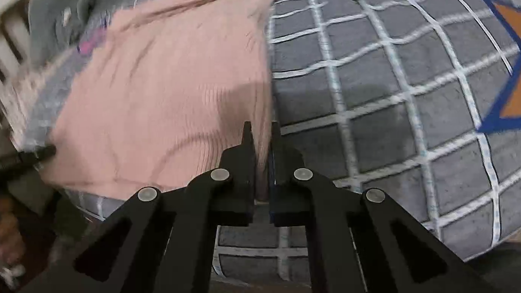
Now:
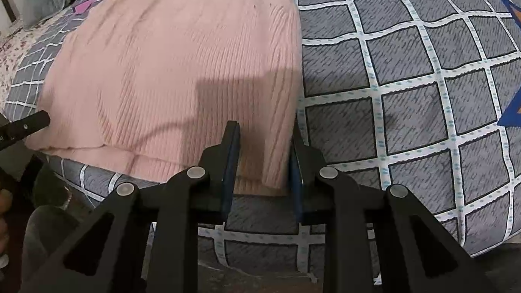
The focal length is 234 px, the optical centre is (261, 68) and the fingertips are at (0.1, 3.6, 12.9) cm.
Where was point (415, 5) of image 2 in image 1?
[386, 22]
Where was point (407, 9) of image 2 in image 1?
[375, 29]
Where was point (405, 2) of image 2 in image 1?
[374, 21]
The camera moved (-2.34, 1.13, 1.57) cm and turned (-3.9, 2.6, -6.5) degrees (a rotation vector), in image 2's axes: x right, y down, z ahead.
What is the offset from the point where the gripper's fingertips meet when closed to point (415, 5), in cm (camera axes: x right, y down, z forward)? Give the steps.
Same point in image 1: (386, 22)
Lens distortion: too large to triangulate
Depth ≈ 13.7 cm
Right of the camera ≈ 11.1 cm
Down from the camera ≈ -4.5 cm
From the fingertips = (right, down, depth) - fingertips = (11.1, -4.5, 13.7) - (0.1, 3.6, 12.9) = (11.0, -8.1, 0.8) cm
Is that point where the fingertips would close? no
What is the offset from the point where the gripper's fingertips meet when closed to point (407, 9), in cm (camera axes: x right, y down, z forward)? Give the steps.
Same point in image 1: (375, 29)
Lens distortion: too large to triangulate
Depth ≈ 13.7 cm
Right of the camera ≈ 10.2 cm
Down from the camera ≈ -4.2 cm
From the fingertips = (right, down, depth) - fingertips = (10.2, -4.2, 13.7) - (0.1, 3.6, 12.9) = (10.1, -7.8, 0.8) cm
Is that point where the fingertips would close? no
